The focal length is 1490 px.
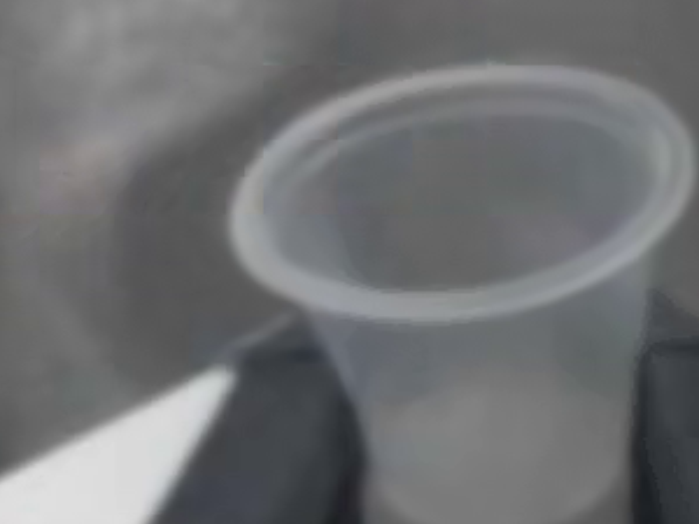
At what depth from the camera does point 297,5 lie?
0.40 meters

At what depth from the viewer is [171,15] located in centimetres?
41.5

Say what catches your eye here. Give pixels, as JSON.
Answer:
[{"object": "cup", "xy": [462, 231]}]

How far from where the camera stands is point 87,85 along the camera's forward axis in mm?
396

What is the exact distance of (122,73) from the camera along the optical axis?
15.64 inches

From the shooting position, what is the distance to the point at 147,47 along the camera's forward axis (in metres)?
0.40
